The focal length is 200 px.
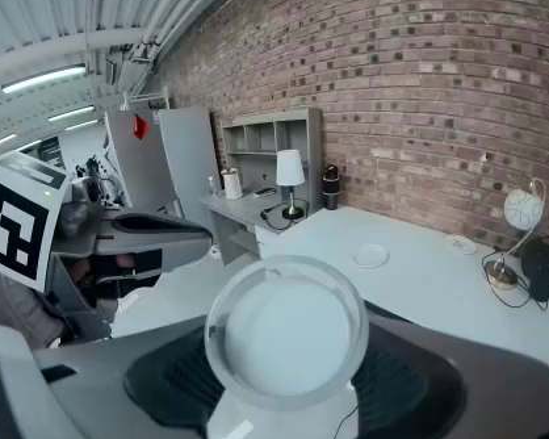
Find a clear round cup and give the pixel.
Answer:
(286, 330)

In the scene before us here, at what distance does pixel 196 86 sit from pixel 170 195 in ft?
4.075

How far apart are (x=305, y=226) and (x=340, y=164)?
435 millimetres

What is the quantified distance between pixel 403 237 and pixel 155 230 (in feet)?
3.120

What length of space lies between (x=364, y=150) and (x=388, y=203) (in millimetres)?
309

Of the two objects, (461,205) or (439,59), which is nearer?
(439,59)

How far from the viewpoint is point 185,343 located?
63 mm

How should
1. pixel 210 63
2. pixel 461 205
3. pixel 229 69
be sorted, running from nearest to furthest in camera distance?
pixel 461 205 → pixel 229 69 → pixel 210 63

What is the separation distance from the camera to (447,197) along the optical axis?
0.727 meters

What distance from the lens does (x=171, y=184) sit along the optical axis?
1.739 metres

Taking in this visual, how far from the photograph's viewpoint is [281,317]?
0.072m

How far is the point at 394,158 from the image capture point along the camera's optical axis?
0.853 meters

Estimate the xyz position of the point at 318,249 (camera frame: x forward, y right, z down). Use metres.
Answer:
(0.806, 0.182, 0.123)

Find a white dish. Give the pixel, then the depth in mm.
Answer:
(371, 256), 714 mm

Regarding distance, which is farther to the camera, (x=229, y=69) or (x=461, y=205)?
(x=229, y=69)

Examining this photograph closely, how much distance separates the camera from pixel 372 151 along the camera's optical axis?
3.039 feet

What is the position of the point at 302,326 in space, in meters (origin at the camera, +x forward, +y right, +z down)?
(0.068, 0.010, 0.040)

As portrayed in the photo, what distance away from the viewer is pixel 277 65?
3.650ft

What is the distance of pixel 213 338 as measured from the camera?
7.2 cm
